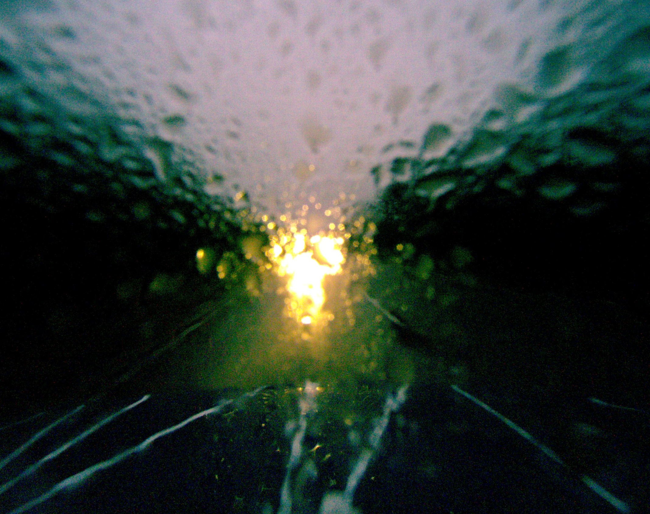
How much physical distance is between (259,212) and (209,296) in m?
40.4

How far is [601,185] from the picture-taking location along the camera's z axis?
12004 millimetres

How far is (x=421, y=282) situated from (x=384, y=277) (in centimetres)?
192

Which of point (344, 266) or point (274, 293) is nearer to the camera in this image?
point (274, 293)

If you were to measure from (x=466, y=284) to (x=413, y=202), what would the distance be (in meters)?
18.8

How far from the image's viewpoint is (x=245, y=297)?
8.64 m

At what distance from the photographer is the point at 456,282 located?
10882 millimetres

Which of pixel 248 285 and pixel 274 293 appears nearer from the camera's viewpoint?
pixel 274 293

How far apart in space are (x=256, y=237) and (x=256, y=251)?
1825mm

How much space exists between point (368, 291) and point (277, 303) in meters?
3.18

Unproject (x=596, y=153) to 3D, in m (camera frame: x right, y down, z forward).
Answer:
(11.40, -4.32, 11.98)

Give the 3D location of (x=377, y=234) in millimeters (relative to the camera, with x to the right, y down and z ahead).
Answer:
(7805, -3376, 41523)

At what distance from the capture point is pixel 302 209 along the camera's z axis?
262cm

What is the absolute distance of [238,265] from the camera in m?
29.0

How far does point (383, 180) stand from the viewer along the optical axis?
3121cm

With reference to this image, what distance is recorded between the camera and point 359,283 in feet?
37.0

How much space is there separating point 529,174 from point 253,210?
42348mm

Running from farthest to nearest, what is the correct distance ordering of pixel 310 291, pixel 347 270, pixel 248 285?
1. pixel 347 270
2. pixel 248 285
3. pixel 310 291

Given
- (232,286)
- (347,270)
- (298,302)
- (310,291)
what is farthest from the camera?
(347,270)

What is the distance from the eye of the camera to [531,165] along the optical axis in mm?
14614

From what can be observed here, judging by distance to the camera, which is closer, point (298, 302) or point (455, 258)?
point (298, 302)

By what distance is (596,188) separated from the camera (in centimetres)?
1013

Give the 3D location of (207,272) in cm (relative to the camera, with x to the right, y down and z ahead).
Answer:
(-813, 105, 1892)
